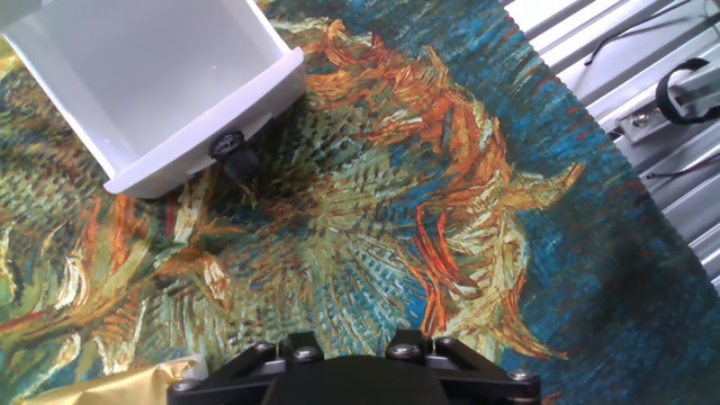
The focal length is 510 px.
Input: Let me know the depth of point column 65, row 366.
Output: 0.426 metres
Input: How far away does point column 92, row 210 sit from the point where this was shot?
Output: 0.438 metres
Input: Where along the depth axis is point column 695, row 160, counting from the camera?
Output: 0.481 metres
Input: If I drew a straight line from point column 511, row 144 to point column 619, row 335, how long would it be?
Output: 0.197 metres
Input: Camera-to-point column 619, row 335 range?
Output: 0.461 metres
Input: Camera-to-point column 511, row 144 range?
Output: 0.471 metres
